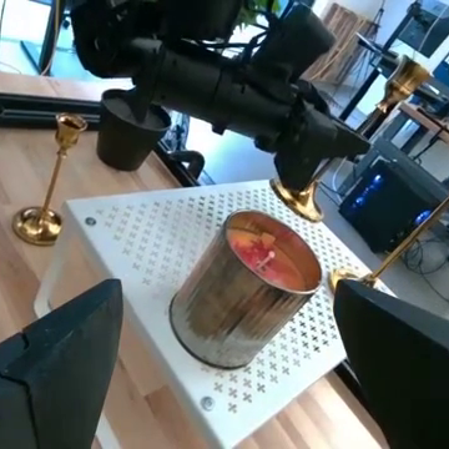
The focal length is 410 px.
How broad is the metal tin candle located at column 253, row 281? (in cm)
~7.0 cm

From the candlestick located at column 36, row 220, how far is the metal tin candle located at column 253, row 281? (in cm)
~36.3 cm

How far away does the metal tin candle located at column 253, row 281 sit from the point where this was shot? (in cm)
~24.1 cm

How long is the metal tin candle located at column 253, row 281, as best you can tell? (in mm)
~114 mm

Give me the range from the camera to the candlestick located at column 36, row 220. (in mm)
~512 mm

